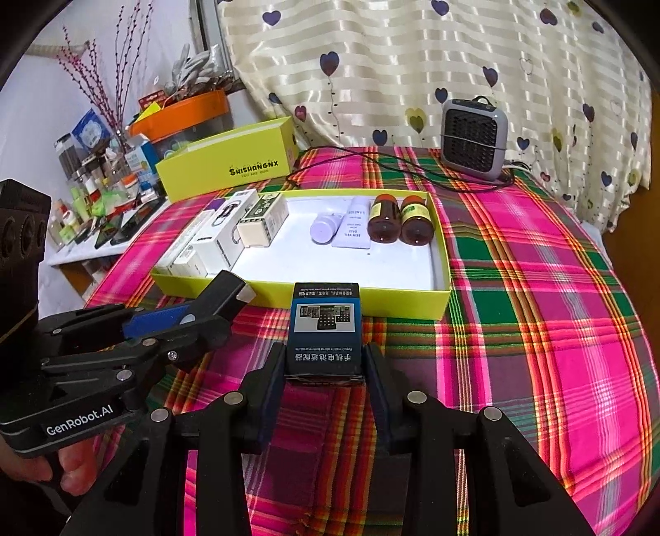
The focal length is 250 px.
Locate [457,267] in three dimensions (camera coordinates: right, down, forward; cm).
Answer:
(12.2, -1.5, 21.9)

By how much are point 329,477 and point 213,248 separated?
212 millimetres

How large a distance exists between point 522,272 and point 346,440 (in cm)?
22.3

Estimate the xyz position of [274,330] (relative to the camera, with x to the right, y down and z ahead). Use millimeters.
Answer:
(-43, 37, 197)

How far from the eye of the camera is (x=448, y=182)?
351 millimetres

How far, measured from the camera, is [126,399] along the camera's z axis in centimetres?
6.4

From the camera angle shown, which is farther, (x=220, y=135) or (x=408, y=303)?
(x=220, y=135)

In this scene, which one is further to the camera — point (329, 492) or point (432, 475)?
point (329, 492)

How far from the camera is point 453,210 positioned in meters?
0.29

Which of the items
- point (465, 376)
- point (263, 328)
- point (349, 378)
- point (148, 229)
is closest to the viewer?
point (349, 378)

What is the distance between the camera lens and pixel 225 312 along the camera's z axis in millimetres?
138

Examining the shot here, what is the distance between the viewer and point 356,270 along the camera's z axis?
228mm

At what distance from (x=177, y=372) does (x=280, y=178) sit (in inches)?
14.16

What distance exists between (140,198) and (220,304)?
648mm

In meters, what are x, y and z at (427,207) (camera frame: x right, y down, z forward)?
(0.109, -0.083, 0.256)

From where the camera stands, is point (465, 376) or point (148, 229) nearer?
point (465, 376)

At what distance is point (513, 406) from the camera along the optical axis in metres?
0.12

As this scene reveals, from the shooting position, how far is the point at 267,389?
0.277ft

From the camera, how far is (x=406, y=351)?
169mm

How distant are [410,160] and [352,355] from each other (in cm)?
43.9

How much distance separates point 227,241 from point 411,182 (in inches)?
11.09

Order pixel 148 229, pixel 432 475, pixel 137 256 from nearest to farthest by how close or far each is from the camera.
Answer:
pixel 432 475 → pixel 137 256 → pixel 148 229

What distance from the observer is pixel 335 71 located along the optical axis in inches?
16.86
